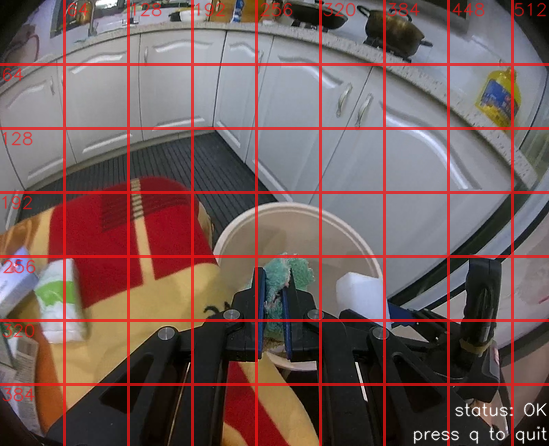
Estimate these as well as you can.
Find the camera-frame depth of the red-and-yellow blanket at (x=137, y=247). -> Around 0.176 m.
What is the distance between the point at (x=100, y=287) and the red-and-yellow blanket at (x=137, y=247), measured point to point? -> My estimate is 0.057 m.
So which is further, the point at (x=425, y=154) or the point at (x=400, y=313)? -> It's the point at (x=425, y=154).
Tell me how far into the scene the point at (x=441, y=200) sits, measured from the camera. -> About 0.371 m from the camera.
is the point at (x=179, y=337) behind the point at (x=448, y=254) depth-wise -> no
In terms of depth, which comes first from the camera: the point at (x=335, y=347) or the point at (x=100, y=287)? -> The point at (x=335, y=347), I think.
